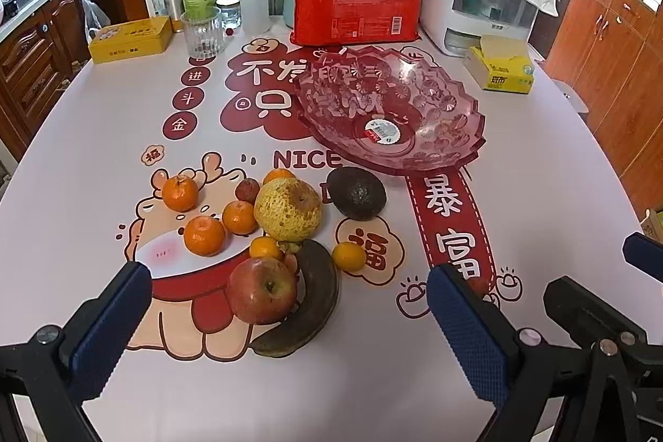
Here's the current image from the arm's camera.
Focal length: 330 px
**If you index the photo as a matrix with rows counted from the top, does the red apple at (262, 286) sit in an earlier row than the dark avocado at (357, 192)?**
No

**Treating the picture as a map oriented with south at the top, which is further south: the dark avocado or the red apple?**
The dark avocado

